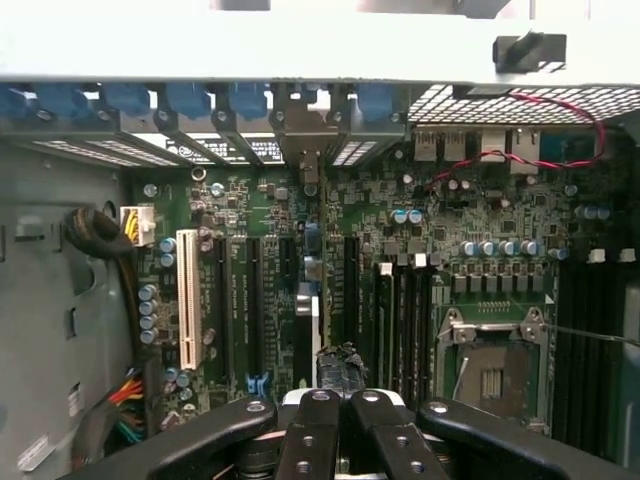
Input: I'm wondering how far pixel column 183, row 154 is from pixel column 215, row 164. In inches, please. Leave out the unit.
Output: 1.6
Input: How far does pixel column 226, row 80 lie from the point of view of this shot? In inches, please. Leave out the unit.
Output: 3.9
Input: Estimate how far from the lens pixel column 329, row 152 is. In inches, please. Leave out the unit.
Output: 7.5
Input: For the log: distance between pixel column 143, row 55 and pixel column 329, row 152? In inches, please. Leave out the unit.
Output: 4.2
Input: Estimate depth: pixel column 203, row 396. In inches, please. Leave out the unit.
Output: 10.0
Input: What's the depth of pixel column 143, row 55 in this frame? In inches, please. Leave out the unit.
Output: 3.8
